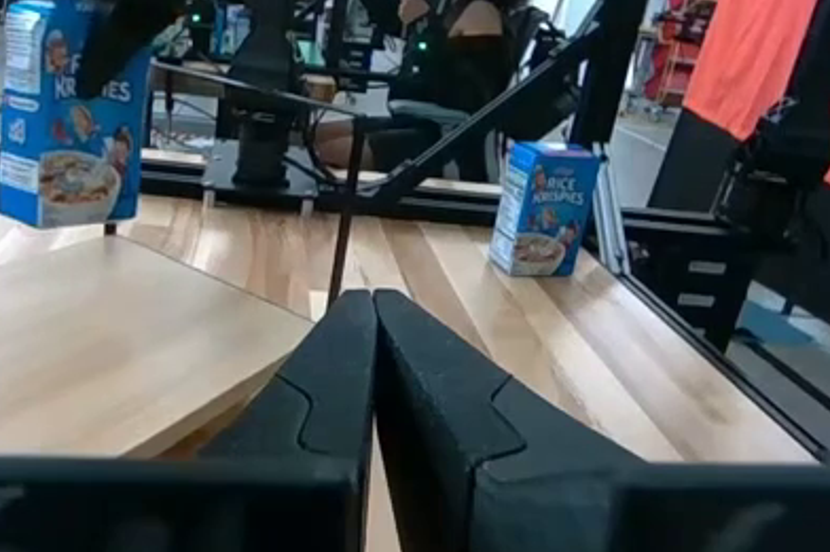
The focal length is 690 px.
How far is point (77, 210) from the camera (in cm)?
41.5
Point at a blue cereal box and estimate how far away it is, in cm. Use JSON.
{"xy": [68, 176], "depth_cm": 40.4}
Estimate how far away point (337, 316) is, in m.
0.09
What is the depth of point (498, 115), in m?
0.74
